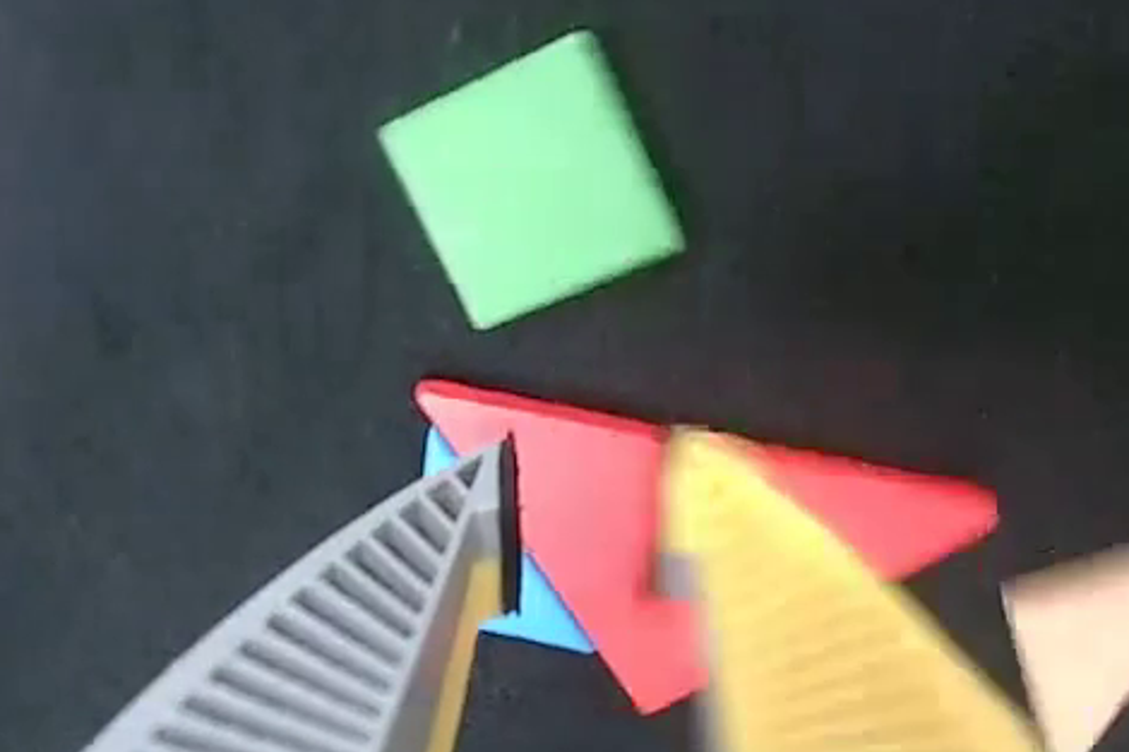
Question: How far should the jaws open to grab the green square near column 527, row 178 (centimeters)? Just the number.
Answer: 3.7

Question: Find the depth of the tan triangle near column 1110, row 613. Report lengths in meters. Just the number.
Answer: 0.183

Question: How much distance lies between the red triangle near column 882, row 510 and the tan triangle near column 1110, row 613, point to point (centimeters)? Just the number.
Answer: 4.4

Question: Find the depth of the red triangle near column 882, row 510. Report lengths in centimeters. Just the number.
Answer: 17.7

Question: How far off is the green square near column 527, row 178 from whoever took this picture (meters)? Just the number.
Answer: 0.168

